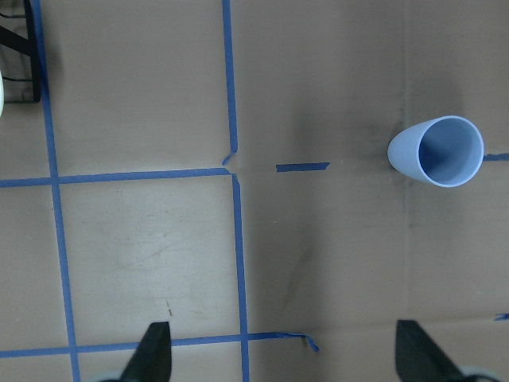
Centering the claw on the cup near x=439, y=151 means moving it 225 millimetres to the right and 77 millimetres up.
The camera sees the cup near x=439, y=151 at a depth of 479 millimetres.
